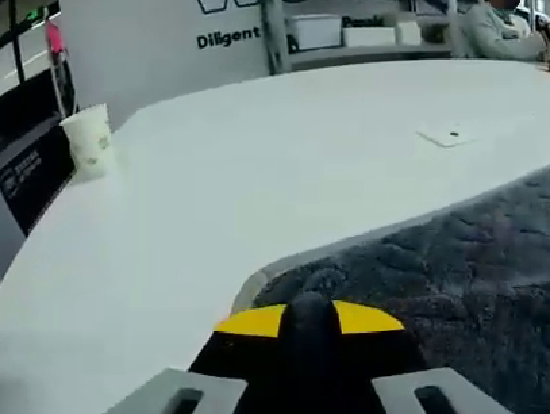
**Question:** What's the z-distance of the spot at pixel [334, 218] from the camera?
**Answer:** About 187 mm from the camera.

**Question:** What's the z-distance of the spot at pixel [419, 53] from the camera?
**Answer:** About 2188 mm from the camera.

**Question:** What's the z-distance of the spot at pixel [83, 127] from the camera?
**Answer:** About 290 mm from the camera.

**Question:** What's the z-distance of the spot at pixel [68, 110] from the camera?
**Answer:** About 1740 mm from the camera.

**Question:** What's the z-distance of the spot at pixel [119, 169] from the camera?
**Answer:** About 334 mm from the camera.

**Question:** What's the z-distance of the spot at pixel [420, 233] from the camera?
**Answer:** About 153 mm from the camera.

